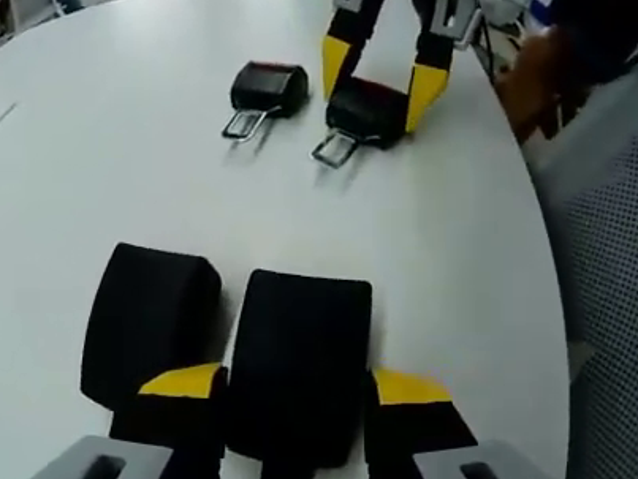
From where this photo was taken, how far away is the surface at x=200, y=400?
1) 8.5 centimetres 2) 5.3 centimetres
1)
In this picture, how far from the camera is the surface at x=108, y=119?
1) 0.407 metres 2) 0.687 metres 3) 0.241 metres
3)
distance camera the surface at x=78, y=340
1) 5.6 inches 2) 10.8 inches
1)
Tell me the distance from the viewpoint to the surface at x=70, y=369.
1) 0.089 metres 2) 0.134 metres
2)
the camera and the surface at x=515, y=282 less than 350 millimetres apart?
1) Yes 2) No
1)
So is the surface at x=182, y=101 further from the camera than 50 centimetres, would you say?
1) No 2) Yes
1)
